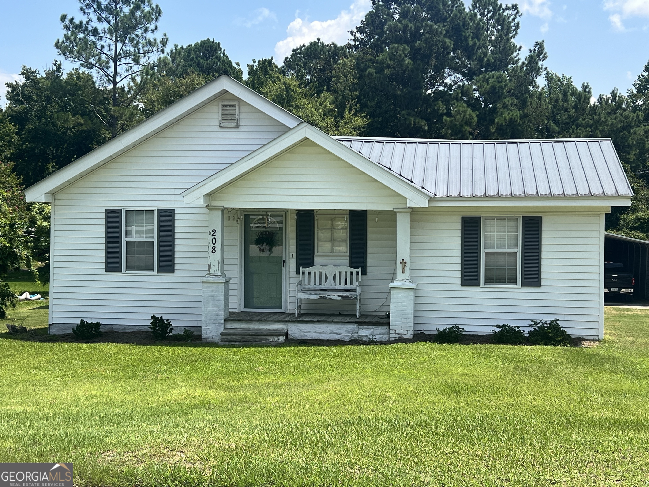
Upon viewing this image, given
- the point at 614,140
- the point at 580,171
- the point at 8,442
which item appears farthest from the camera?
the point at 614,140

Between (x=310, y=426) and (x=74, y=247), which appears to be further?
(x=74, y=247)

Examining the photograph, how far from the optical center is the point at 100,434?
545cm

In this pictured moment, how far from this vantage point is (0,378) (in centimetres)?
819

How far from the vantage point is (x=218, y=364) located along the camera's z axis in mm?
9016

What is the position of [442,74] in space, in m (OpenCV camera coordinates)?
(7.65, -10.94, 37.34)

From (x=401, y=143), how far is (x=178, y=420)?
29.9ft

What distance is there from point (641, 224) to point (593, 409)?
943 inches

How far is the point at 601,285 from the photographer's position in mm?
11211

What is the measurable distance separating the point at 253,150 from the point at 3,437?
8.07 metres

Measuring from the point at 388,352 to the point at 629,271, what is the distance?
16.0m

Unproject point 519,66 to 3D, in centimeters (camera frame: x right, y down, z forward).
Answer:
(1261, -1144, 3738)

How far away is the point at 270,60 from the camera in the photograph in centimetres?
4278

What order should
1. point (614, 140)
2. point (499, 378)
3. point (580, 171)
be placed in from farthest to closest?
point (614, 140), point (580, 171), point (499, 378)

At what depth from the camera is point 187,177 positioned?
12492 mm

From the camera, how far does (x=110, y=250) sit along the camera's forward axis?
40.9 feet

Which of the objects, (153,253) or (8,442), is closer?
(8,442)

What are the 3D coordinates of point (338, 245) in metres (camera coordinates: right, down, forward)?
(0.29, 0.05, 12.33)

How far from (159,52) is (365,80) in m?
15.2

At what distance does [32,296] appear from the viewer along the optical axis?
831 inches

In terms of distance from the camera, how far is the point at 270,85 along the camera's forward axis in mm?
34875

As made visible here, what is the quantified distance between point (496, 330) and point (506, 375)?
11.6 feet

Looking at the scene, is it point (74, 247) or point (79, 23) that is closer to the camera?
point (74, 247)
